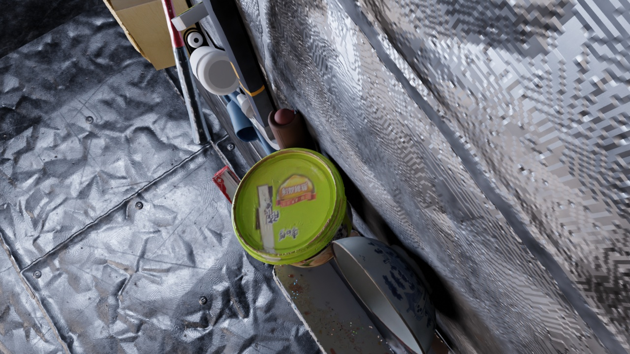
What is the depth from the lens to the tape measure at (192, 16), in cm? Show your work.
Edges: (174, 26), (205, 8)
Physical size across the view: about 4.7 cm
Apparent size = sqrt((205 - 174)^2 + (26 - 8)^2) = 36 px
Focal length: about 450 px
Depth = focal length * physical size / apparent size = 450 * 4.7 / 36 = 58.8 cm
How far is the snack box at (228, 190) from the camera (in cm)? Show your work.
Edges: (218, 170), (260, 265)
Physical size across the view: about 21.2 cm
Apparent size = sqrt((260 - 218)^2 + (265 - 170)^2) = 104 px
Depth = focal length * physical size / apparent size = 450 * 21.2 / 104 = 91.7 cm
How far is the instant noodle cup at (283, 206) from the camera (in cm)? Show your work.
Edges: (231, 217), (351, 218)
Physical size across the view: about 15.0 cm
Apparent size = sqrt((351 - 231)^2 + (218 - 217)^2) = 120 px
Depth = focal length * physical size / apparent size = 450 * 15.0 / 120 = 56.2 cm
